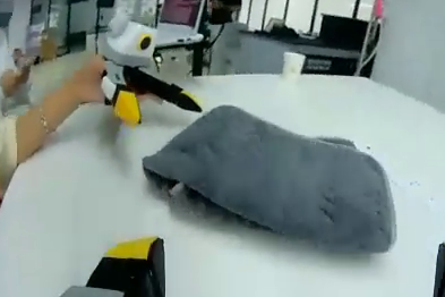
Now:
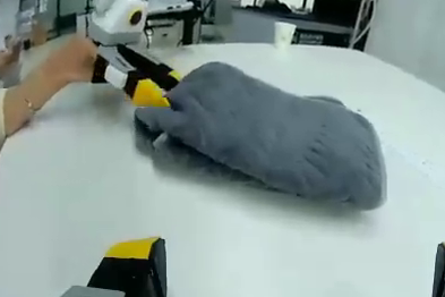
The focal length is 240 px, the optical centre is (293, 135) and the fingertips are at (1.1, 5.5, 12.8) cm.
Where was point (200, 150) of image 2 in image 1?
[215, 200]
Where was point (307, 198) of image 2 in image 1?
[319, 247]
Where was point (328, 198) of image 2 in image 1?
[340, 247]
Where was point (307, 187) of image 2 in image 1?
[318, 236]
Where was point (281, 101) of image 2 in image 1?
[291, 145]
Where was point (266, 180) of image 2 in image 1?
[279, 229]
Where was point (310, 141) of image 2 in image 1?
[321, 187]
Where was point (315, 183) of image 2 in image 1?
[326, 231]
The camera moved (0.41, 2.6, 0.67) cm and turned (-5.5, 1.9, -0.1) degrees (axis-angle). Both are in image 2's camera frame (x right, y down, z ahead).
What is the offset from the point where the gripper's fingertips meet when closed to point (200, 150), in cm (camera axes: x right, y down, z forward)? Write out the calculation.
Same point in image 1: (215, 200)
Lens distortion: too large to triangulate
Depth ~ 21.1 cm
Right of the camera ~ -8.6 cm
Down from the camera ~ 1.4 cm
From the fingertips = (right, down, depth) - fingertips = (-8.6, 1.4, 21.1) - (1.1, 5.5, 12.8) = (-9.7, -4.1, 8.3) cm
Would closing now pinch that exact spot? no
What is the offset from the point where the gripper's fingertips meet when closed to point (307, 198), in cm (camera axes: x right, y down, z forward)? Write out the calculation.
Same point in image 1: (319, 247)
Lens distortion: too large to triangulate
Depth ~ 21.1 cm
Right of the camera ~ 1.3 cm
Down from the camera ~ 5.7 cm
From the fingertips = (right, down, depth) - fingertips = (1.3, 5.7, 21.1) - (1.1, 5.5, 12.8) = (0.2, 0.2, 8.3) cm
Would closing now pinch that exact spot? no
